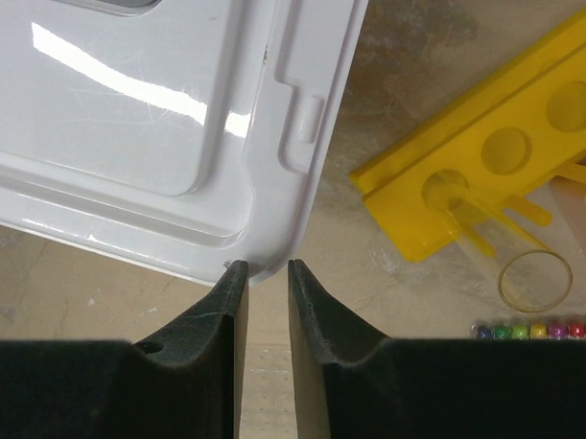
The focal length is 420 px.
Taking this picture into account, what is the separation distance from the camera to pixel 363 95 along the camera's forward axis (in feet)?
0.920

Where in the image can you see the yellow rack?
[510, 150]

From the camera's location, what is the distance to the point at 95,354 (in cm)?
3.3

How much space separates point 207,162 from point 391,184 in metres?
0.097

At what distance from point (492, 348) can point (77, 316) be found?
14.92 inches

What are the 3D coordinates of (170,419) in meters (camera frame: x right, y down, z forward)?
(-0.015, 0.025, 0.051)

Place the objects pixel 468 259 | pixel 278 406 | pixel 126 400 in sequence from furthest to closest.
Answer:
pixel 278 406
pixel 468 259
pixel 126 400

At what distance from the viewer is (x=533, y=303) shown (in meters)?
0.307

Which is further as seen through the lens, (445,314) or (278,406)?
(278,406)

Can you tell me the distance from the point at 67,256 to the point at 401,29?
11.91 inches

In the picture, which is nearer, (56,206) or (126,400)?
(126,400)

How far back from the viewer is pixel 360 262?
311 millimetres

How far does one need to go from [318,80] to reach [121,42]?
68 millimetres

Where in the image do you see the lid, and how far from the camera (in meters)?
(98, 131), 0.146 meters

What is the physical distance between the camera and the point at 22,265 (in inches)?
13.33

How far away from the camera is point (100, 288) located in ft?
1.105

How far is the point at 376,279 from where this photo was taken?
1.026 ft

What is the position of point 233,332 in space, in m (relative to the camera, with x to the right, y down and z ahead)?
(-0.013, 0.025, 0.091)

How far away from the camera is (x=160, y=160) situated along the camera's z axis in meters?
0.147
